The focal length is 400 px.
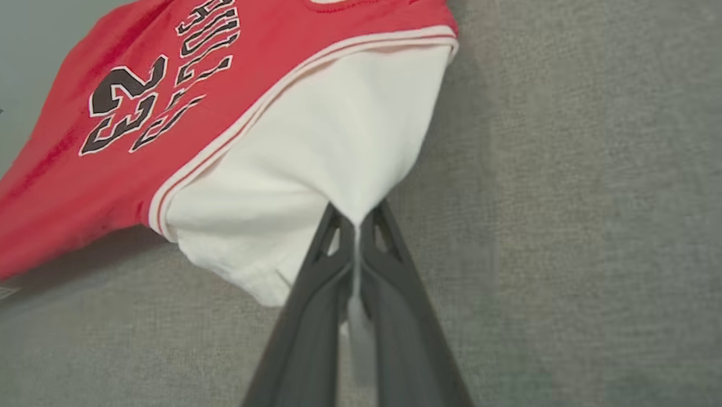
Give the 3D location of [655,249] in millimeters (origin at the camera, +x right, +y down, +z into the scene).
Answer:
(103, 16, 146)

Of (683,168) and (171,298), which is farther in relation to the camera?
(171,298)

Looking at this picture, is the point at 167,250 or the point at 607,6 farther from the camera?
the point at 167,250

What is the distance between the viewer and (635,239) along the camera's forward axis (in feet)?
0.488

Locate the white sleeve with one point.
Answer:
(309, 162)

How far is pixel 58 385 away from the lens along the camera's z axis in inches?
10.07

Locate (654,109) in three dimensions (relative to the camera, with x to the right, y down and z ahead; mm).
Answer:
(115, -37, 158)

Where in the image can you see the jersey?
(163, 121)

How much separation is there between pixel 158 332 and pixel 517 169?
0.685 ft

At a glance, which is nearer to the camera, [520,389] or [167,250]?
[520,389]

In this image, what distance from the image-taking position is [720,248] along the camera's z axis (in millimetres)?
139

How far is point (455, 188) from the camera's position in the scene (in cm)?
17.9

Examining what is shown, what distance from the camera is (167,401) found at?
20.8 cm

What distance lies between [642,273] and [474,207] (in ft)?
0.203

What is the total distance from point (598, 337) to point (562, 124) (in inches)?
3.25

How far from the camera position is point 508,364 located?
154 mm

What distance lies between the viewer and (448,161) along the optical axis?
18.4 cm

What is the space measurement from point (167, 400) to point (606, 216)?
0.220 m

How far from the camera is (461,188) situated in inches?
7.02
